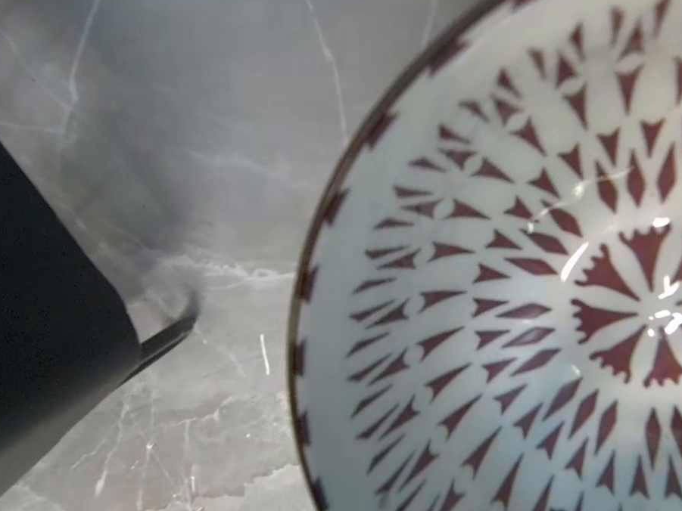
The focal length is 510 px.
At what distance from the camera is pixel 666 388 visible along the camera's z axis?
9.4 centimetres

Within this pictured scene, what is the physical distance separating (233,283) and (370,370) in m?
0.078

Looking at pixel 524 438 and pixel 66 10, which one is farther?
pixel 66 10

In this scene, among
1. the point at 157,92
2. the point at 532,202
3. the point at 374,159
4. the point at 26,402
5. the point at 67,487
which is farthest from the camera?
the point at 67,487

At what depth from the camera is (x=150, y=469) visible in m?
0.185

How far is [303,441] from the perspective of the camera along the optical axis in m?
0.075

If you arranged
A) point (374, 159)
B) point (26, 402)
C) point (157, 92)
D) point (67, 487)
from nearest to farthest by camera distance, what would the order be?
point (374, 159) < point (26, 402) < point (157, 92) < point (67, 487)

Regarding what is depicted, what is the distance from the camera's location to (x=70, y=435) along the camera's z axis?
195mm

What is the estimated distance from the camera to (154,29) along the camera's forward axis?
0.140 meters

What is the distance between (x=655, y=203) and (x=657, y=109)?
20 millimetres

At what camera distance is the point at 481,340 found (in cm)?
9.7

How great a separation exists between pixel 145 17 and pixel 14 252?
0.061m

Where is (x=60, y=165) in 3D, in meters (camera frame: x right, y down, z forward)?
(-0.076, -0.024, 0.162)

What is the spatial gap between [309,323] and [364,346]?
12mm

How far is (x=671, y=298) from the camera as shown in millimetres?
90

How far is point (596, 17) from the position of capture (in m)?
0.053

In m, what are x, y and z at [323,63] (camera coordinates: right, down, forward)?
(-0.003, -0.043, 0.124)

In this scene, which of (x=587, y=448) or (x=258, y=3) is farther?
(x=258, y=3)

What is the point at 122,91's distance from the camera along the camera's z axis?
14.8 centimetres

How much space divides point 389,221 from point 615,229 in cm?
5.0

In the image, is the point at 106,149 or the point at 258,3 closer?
the point at 258,3

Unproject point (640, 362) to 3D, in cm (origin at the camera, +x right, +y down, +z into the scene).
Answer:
(6.2, 2.1, 9.6)
